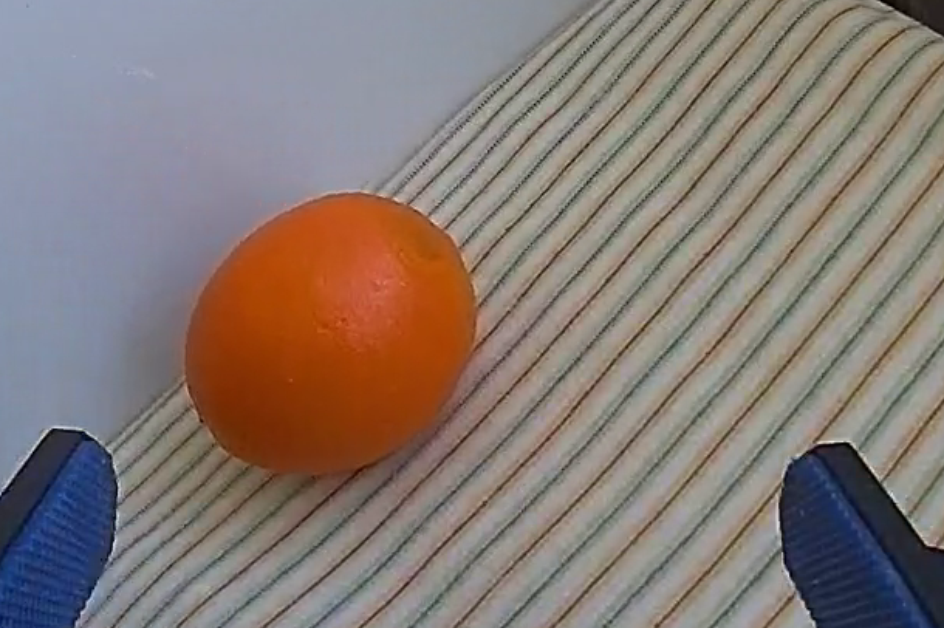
Q1. Hit the orange fruit near column 327, row 336 from its left side, as seen in the image: would it move toward the picture's middle?
[A] yes [B] no
A1. A

Q2. Suppose a fan blew on the orange fruit near column 327, row 336 from the side that faces the centre of the picture. Which way would it get pushed, right or left?
[A] left [B] right
A2. A

